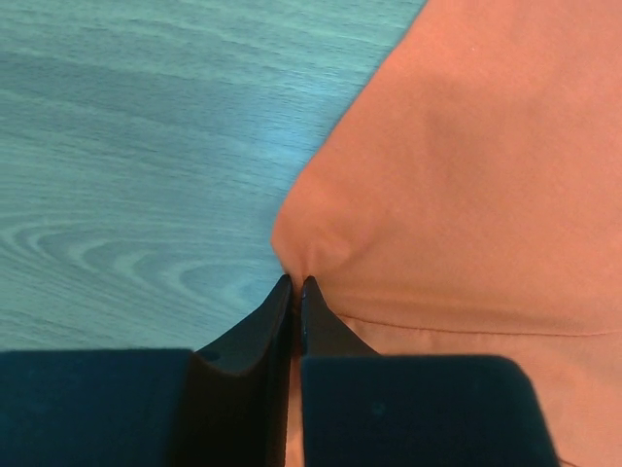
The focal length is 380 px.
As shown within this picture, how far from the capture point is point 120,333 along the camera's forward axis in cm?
17.0

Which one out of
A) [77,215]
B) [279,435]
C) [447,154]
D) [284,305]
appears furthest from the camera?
[77,215]

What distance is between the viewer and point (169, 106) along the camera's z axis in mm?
146

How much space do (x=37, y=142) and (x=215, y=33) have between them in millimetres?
88

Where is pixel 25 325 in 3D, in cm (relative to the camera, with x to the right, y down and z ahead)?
(-13.5, 4.0, 17.6)

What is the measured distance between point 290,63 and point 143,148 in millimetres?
67

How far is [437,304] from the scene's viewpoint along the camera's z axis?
0.15 meters

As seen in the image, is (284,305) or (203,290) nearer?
(284,305)

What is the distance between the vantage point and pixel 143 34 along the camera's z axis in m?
0.14

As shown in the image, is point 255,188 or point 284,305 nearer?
point 284,305

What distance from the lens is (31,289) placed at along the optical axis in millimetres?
171

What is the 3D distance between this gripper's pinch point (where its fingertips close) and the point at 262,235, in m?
0.02

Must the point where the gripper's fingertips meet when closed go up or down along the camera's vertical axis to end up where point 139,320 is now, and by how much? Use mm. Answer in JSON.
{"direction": "down", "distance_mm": 20}

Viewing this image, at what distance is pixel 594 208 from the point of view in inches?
5.25

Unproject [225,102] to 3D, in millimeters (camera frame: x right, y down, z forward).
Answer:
(-33, -51, 143)

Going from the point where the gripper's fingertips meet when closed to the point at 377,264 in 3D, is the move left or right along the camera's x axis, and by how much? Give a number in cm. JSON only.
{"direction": "right", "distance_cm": 3.0}

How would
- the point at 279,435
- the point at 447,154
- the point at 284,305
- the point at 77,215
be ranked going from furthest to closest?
the point at 77,215, the point at 447,154, the point at 284,305, the point at 279,435

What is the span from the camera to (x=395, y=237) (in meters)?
0.14

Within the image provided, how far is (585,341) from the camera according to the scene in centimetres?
14.4

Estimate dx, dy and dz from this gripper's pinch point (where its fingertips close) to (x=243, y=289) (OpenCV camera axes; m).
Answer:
(-0.023, 0.005, 0.009)

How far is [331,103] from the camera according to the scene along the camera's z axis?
13.8cm

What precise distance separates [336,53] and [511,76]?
2.37 inches

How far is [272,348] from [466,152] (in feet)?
0.33

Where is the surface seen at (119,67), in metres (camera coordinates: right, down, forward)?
(-0.075, -0.066, 0.145)

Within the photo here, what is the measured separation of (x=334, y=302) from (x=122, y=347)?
100 millimetres

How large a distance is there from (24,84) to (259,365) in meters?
0.16

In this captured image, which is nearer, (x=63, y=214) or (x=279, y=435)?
(x=279, y=435)
